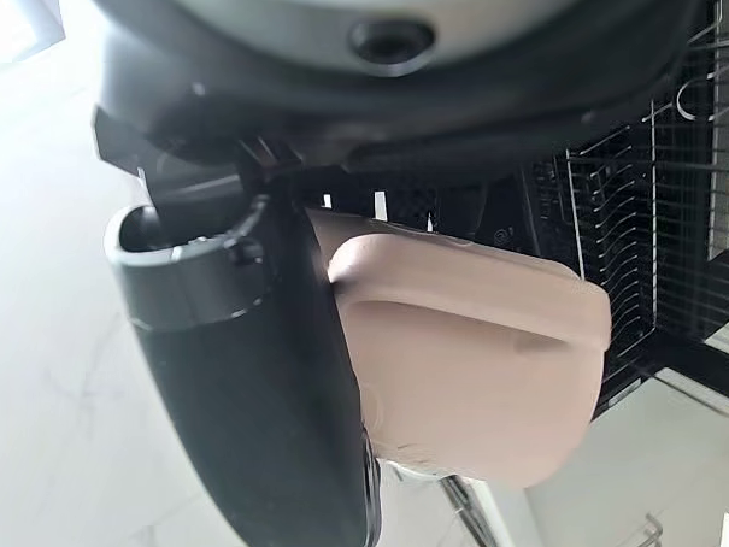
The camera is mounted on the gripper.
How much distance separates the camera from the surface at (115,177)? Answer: The camera is 61.1 cm from the surface at (115,177).
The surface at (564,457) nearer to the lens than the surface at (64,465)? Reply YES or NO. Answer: YES.
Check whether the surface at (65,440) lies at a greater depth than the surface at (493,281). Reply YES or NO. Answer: YES.
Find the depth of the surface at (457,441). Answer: Around 11.0 cm.
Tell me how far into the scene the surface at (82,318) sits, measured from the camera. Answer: It's about 62.8 cm away.
